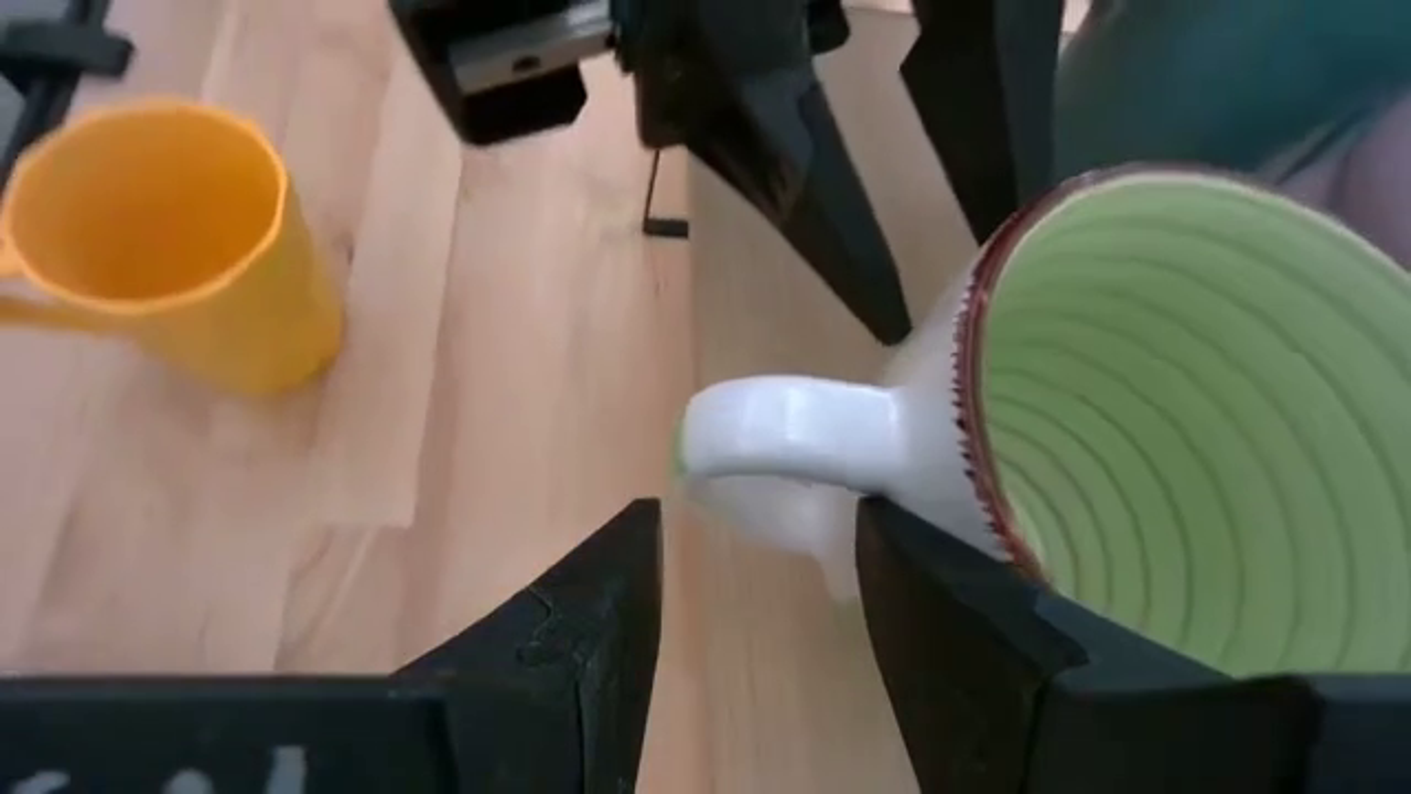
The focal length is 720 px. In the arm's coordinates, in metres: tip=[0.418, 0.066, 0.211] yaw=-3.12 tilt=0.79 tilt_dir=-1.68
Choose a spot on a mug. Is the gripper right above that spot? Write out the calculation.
Mug: at (155, 230)
Going straight down, the gripper lands at: (700, 604)
Offset right in the image ~ -0.211 m
Offset up in the image ~ 0.151 m
Image right, in the arm's axes = (cos(yaw), sin(yaw)) = (cos(-3.12), sin(-3.12)) = (-1.000, -0.022)
Image up, in the arm's axes = (-sin(yaw), cos(yaw)) = (0.022, -1.000)
Move = offset right * image right + offset up * image up = -0.211 * (-1.000, -0.022) + 0.151 * (0.022, -1.000) = (0.214, -0.146) m
New position = tip + move = (0.418, 0.066) + (0.214, -0.146) = (0.632, -0.080) m
Distance to move = sqrt(0.214**2 + (-0.146)**2) = 0.259 m
Lined up (within 0.02 m)? 0.259 >= 0.02, so no
